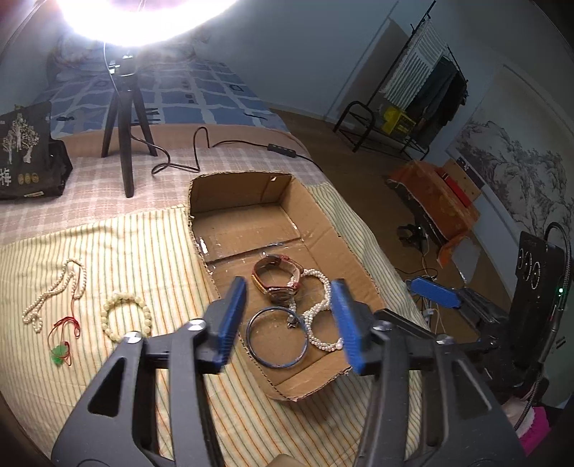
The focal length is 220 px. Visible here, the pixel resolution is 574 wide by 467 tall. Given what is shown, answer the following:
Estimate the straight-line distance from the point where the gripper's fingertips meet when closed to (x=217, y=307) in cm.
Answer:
5.1

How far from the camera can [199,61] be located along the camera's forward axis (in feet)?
3.181

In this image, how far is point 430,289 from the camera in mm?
184

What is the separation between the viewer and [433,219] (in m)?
1.336

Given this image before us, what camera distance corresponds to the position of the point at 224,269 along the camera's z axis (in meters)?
0.255

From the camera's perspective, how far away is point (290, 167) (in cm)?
47.3

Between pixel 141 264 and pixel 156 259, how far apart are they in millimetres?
20

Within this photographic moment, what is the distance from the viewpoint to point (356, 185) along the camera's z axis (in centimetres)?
134.0

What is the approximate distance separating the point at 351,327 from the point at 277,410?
0.178 m

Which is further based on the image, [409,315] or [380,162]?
[380,162]

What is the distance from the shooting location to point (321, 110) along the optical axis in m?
1.915

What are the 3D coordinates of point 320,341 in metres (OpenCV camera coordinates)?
(0.039, 0.135, 0.234)

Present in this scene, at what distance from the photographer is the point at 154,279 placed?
210mm

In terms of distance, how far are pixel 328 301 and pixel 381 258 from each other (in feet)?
0.621

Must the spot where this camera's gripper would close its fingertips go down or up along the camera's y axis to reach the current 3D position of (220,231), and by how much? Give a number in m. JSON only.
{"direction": "up", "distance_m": 0.028}

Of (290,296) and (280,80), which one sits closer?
(290,296)

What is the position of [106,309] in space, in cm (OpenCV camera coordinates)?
(-19.0, 8.7, 16.1)

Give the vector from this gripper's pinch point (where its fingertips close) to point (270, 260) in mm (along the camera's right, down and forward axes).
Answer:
(-21, 9, 149)

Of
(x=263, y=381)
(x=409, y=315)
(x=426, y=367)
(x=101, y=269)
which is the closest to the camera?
(x=426, y=367)

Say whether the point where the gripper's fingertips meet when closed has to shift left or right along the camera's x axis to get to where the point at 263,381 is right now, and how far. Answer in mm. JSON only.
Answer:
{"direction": "left", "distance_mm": 20}

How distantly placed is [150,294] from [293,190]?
0.812 feet

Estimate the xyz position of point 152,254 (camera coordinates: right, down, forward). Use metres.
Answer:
(-0.160, 0.034, 0.226)

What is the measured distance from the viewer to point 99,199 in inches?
9.16

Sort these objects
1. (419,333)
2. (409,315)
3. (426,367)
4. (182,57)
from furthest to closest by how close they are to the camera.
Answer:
1. (182,57)
2. (409,315)
3. (419,333)
4. (426,367)

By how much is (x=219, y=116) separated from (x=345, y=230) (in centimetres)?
46.1

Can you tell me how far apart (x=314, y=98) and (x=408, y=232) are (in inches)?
55.54

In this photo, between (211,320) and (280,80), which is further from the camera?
(280,80)
